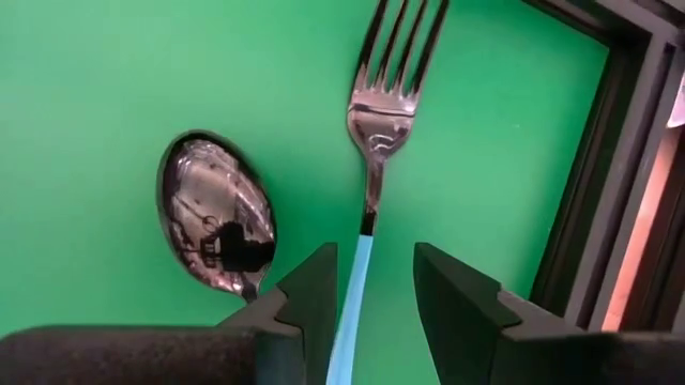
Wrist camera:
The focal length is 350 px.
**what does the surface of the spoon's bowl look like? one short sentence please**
it's shiny and smooth, with dark and light reflections on it.

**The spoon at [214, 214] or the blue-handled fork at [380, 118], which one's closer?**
The spoon

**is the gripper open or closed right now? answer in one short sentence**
the gripper is open, with a gap between its two fingers.

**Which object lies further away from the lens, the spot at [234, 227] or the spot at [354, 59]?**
The spot at [354, 59]

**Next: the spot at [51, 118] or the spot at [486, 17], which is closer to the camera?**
The spot at [51, 118]

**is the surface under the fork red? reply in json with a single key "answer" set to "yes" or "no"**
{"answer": "no"}

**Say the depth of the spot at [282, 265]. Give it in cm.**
12.5 cm

